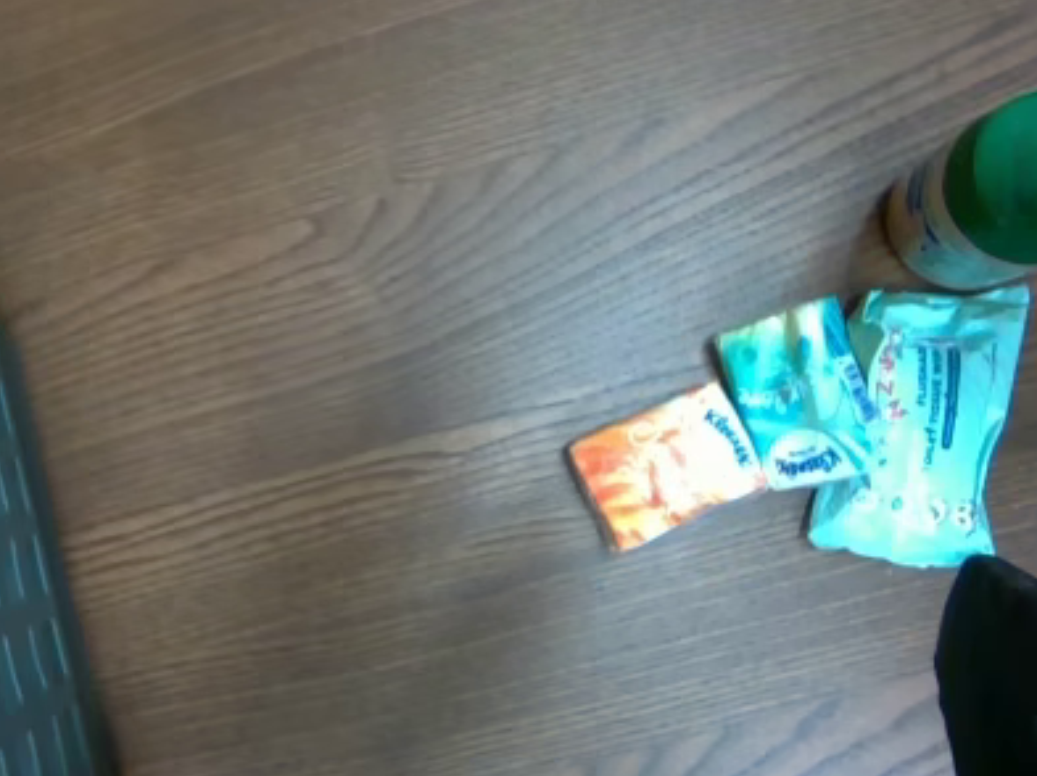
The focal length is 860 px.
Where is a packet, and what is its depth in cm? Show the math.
Location: (906, 516)
Edge pixels: (897, 564), (936, 295)
Apparent span = √((936 − 897)² + (564 − 295)²) = 272 px
Real span ≈ 12.0 cm
Distance from the camera = focal length × real span ÷ apparent span = 860 × 12.0 ÷ 272 = 37.9 cm
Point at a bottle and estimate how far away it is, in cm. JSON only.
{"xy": [1022, 196], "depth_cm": 32.6}
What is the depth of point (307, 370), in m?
0.43
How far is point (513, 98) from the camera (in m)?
0.44
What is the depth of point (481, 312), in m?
0.42
